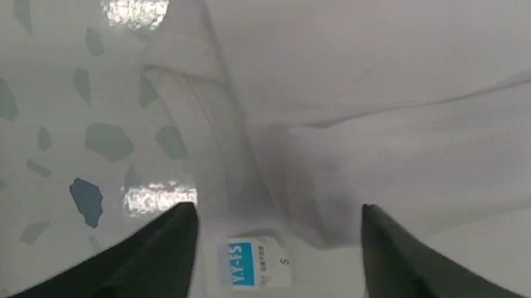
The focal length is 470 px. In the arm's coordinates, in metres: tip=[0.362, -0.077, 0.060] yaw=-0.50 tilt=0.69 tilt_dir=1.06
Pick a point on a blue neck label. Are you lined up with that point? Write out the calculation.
Blue neck label: pixel (242, 266)
Spot straight below the gripper: (281, 178)
Error right in the image ≈ -0.017 m
Error up in the image ≈ -0.040 m
Image right, in the arm's axes = (cos(yaw), sin(yaw)) = (cos(-0.50), sin(-0.50)) = (0.878, -0.479)
Image up, in the arm's axes = (-sin(yaw), cos(yaw)) = (0.479, 0.878)
Move = error right × image right + error up × image up = -0.017 × (0.878, -0.479) + (-0.040) × (0.479, 0.878) = (-0.034, -0.027) m
New position = tip + move = (0.362, -0.077) + (-0.034, -0.027) = (0.328, -0.104) m
Length of the move = √((-0.034)² + (-0.027)²) = 0.043 m
Lined up (within 0.02 m)? 0.043 ≥ 0.02, so no
